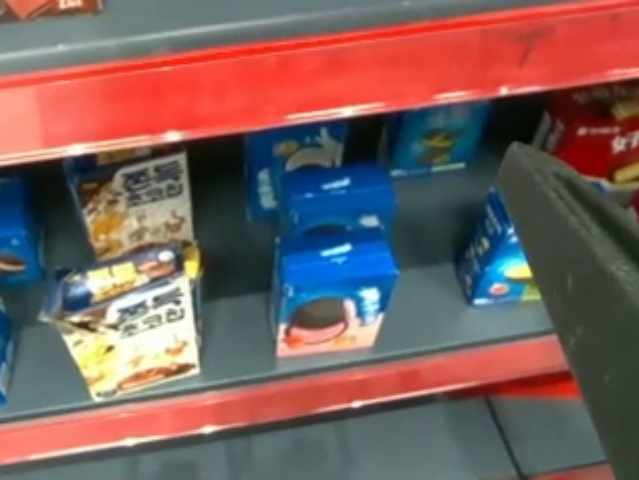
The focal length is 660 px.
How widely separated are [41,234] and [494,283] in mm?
459

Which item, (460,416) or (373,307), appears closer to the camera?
(373,307)

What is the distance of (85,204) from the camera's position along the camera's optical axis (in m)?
0.580

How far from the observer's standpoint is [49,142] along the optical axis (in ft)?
0.942

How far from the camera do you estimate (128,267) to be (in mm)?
508

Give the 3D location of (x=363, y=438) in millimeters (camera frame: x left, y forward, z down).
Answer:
(-60, 1022, 294)

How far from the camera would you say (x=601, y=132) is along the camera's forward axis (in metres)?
0.699

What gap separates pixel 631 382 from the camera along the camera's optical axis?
10.1cm

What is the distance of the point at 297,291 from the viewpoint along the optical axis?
21.75 inches

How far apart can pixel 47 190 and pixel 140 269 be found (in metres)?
0.255

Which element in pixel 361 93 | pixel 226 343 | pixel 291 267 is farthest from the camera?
pixel 226 343

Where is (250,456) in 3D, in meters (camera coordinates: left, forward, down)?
(0.103, 0.980, 0.317)

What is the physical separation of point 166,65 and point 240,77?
35mm

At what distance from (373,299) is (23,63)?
1.250 ft

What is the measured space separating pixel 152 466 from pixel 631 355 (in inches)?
37.18

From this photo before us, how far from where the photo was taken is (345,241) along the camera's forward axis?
573mm

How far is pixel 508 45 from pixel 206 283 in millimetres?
431

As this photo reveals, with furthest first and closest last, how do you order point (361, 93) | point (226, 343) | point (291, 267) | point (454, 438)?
1. point (454, 438)
2. point (226, 343)
3. point (291, 267)
4. point (361, 93)

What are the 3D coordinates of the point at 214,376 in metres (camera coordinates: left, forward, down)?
(0.100, 0.619, 0.128)

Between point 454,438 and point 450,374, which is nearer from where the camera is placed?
point 450,374

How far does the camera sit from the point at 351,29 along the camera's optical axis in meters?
0.306

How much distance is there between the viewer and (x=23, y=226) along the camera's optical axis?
0.595m

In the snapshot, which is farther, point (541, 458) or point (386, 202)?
point (541, 458)
